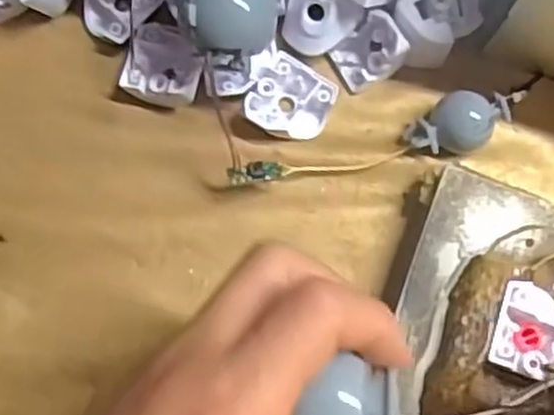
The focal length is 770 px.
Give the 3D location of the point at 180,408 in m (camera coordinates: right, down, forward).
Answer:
(-0.024, 0.049, 0.189)

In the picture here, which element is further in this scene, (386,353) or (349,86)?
(349,86)

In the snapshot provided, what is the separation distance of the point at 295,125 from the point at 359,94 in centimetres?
3.3

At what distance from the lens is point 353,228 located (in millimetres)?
309

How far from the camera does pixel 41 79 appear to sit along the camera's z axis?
320 millimetres

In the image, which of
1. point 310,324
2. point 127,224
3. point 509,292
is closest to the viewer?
point 310,324

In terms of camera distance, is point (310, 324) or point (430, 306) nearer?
point (310, 324)

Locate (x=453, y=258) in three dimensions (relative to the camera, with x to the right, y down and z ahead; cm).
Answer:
(6.5, 1.9, 28.2)

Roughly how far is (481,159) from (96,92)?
0.162 metres

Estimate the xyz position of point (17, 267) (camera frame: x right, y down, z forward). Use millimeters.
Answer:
(-101, 23, 300)

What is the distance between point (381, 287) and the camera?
307mm

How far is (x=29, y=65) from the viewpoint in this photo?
32.3 cm

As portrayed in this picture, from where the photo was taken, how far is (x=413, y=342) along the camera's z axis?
275 millimetres

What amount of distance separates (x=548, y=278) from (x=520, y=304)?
19mm

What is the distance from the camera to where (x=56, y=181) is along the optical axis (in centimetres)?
30.7

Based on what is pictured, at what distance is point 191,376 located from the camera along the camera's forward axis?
0.194 m

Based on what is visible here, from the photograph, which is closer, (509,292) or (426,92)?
(509,292)

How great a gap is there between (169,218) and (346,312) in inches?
4.91

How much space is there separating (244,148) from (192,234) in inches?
1.58

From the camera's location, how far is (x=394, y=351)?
0.692 feet

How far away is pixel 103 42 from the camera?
0.322 meters

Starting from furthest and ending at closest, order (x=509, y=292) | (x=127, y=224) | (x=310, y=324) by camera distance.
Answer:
(x=127, y=224), (x=509, y=292), (x=310, y=324)

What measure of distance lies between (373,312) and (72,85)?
0.583 feet
